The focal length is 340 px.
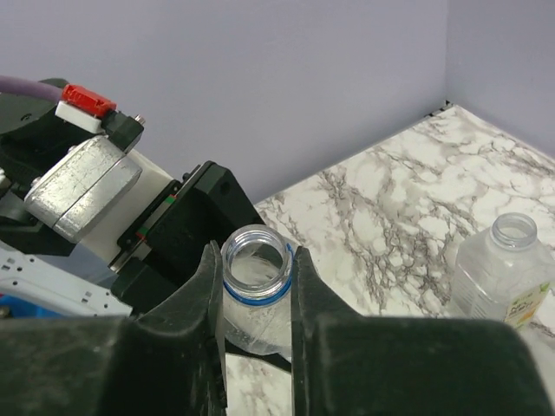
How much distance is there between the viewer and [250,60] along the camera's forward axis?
62.3 centimetres

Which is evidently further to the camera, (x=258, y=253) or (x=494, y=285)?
(x=494, y=285)

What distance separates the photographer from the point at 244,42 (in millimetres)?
600

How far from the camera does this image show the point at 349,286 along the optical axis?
0.594 m

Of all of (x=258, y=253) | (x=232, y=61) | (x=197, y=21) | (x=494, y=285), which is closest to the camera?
(x=258, y=253)

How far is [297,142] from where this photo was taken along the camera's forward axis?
30.52 inches

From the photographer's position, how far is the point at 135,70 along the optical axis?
1.868 ft

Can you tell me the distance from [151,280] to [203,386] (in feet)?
0.349

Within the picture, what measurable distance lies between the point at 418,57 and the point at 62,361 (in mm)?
855

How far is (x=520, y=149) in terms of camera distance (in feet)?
2.168

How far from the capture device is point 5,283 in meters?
0.435

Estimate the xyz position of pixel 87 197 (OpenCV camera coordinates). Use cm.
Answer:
(-7.7, -0.5, 13.5)

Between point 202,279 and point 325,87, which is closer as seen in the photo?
point 202,279

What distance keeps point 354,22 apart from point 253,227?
2.124ft

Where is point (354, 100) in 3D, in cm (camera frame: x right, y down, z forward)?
(16.5, -24.6, 75.5)

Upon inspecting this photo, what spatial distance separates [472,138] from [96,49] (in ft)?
2.404

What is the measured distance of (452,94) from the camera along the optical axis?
809 mm
